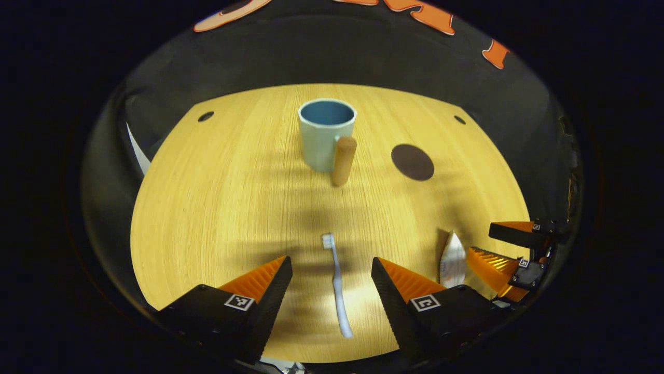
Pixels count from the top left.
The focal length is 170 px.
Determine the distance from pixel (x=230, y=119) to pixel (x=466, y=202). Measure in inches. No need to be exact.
22 in

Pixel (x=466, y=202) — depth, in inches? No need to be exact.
9 in

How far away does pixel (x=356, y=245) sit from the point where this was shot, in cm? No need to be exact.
20 cm

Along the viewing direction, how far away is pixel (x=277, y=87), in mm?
414 mm

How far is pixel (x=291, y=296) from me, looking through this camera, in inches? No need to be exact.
6 in

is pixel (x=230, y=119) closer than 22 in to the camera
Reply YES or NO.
YES

